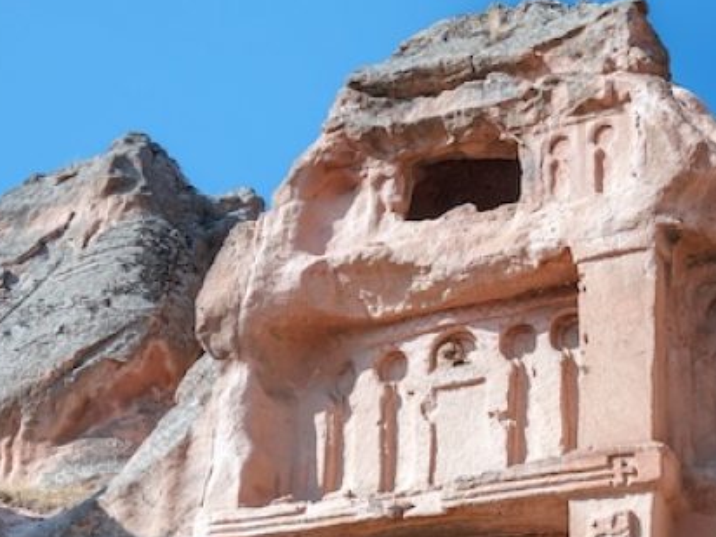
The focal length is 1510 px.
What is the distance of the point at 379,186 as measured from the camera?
14.6m

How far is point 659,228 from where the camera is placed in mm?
12283

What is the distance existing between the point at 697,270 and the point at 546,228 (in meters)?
1.33

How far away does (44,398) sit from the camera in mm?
20598

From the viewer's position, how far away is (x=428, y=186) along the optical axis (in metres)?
16.5

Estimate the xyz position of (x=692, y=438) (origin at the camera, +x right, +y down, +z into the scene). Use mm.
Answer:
(2727, 1383, 12138)

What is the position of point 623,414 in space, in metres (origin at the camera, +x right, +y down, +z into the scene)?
(2.08, 1.14, 11.72)

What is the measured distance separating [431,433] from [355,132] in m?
3.18

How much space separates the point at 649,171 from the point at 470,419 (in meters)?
2.71

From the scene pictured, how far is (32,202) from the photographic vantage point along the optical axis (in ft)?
86.2

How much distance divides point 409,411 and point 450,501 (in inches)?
66.8

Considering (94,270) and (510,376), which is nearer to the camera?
(510,376)

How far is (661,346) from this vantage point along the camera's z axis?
39.3ft

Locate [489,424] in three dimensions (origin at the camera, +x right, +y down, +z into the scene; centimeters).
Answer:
(115, 137, 1320)

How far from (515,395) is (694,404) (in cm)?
165

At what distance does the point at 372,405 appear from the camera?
13911 mm

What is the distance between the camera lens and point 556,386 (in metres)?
12.9

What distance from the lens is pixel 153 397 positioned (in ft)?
69.3

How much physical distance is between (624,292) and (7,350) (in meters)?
12.1

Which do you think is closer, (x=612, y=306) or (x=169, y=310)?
(x=612, y=306)
